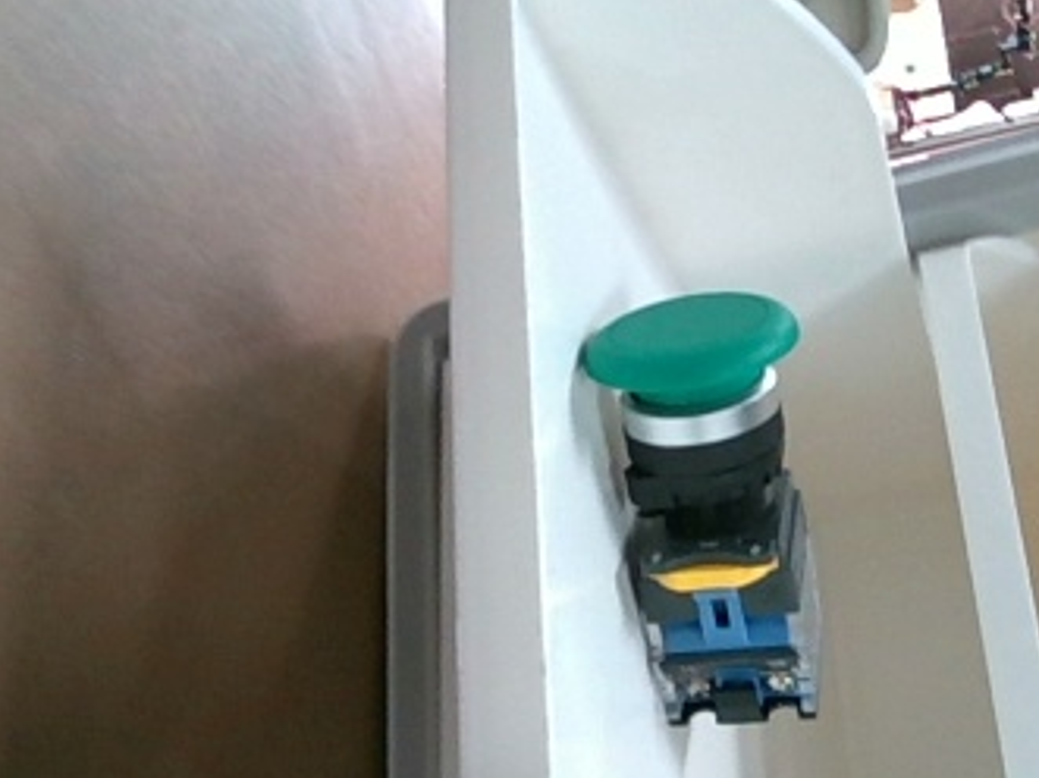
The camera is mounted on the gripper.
**Judging by the image, how wide do you think the green button at x=692, y=356 is? Answer in centimetres. Tell me briefly.**
3.7 cm

